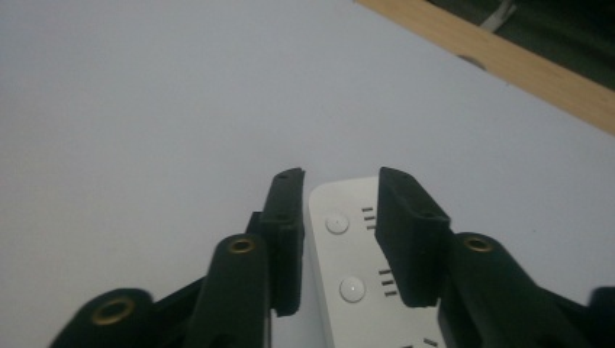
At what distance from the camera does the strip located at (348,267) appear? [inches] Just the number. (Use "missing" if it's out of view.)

7.2

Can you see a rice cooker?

Nope

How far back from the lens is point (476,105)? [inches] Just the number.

11.5

